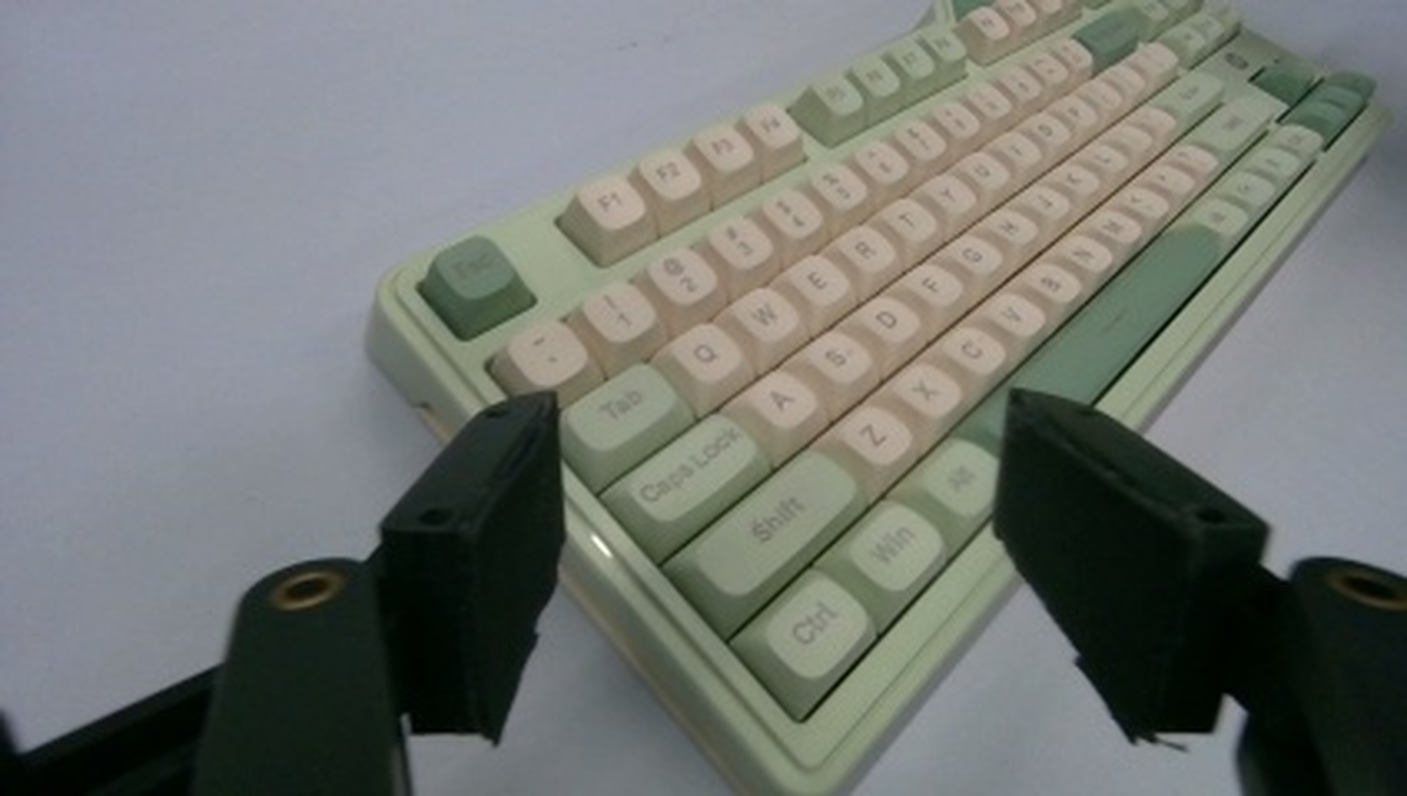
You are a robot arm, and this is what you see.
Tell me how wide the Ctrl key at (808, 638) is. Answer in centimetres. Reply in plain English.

To fit around the Ctrl key at (808, 638), the fingers should spread 2.2 centimetres.

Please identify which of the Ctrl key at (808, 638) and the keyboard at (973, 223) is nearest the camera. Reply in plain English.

Between the Ctrl key at (808, 638) and the keyboard at (973, 223), the one that comes first in depth is the Ctrl key.

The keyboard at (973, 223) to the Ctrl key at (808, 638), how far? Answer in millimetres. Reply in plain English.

The keyboard at (973, 223) and the Ctrl key at (808, 638) are 136 millimetres apart.

